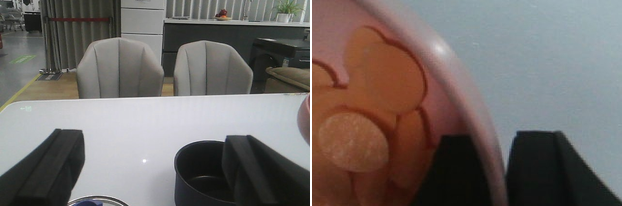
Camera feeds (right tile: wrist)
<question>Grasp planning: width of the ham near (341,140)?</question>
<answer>Roughly 2.1 cm.</answer>
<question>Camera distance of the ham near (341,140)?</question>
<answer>14.0 cm from the camera.</answer>
